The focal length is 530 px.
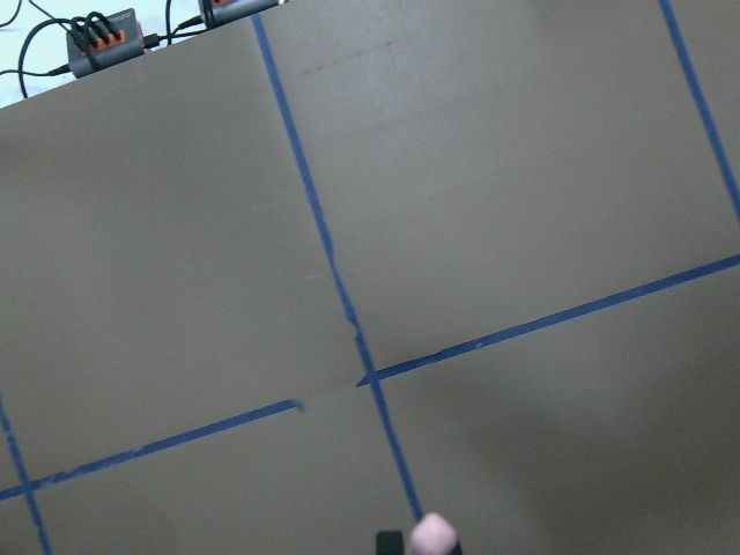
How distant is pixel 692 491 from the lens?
1.716ft

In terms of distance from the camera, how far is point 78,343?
0.569 metres

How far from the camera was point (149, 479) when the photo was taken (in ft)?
1.843

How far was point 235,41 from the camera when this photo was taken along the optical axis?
56.1cm

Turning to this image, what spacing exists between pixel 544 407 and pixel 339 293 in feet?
0.772

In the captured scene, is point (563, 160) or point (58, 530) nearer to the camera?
point (563, 160)

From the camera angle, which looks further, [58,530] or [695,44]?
[58,530]

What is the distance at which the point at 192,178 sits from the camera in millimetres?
562

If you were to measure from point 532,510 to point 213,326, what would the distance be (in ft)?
1.226

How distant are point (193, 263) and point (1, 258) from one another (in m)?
0.214

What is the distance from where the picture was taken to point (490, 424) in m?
0.537

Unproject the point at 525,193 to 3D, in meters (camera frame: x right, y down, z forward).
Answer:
(0.155, -0.082, 0.537)

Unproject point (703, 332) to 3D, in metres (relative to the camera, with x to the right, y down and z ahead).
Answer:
(0.326, 0.056, 0.524)

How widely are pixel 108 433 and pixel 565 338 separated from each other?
48.5 centimetres

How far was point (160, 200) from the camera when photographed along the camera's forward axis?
56.4 cm

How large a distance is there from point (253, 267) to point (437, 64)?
0.923 feet

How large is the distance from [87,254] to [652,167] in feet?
1.931

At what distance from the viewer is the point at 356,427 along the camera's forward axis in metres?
0.547

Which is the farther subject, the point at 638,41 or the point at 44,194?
the point at 44,194

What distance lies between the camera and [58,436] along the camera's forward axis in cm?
57.0

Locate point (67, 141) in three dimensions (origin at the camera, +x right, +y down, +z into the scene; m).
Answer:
(-0.326, -0.144, 0.573)
